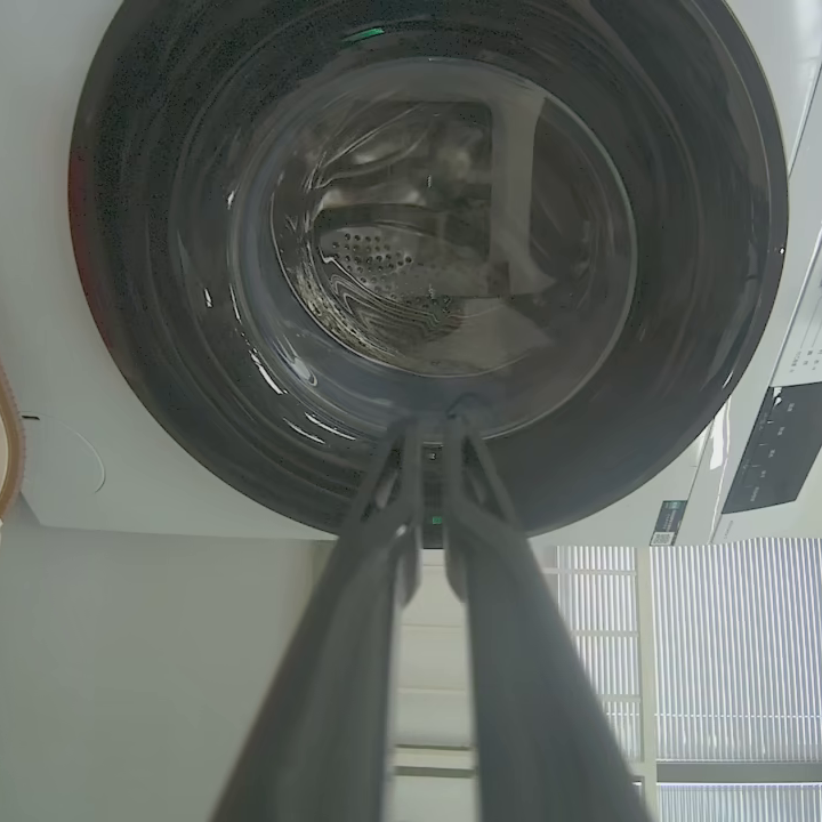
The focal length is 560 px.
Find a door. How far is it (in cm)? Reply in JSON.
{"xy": [129, 230], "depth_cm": 37.9}
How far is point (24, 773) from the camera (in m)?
0.626
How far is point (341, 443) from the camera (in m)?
0.487
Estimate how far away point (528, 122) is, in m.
0.377
